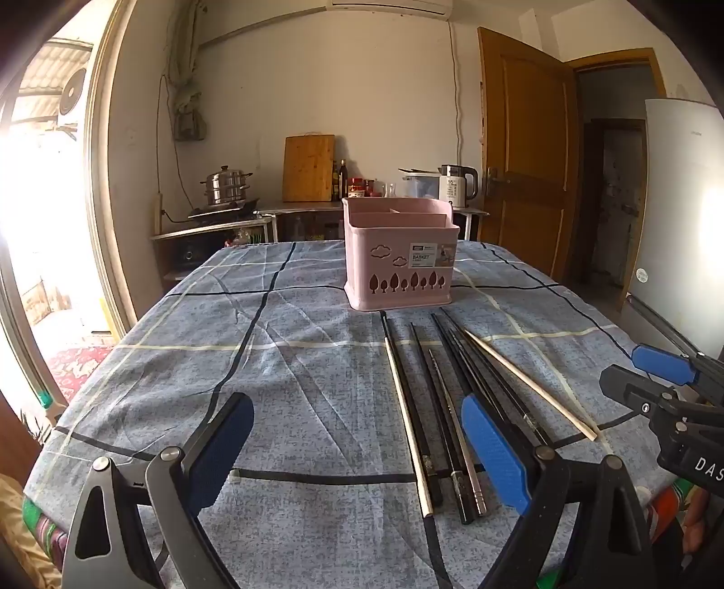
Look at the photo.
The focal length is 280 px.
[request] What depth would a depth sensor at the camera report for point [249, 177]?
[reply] Close to 153.7 cm.
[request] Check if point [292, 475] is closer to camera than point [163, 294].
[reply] Yes.
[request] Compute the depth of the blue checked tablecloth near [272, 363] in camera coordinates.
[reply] Its depth is about 26.5 cm.
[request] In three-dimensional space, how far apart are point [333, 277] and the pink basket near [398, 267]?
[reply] Around 14.3 cm.
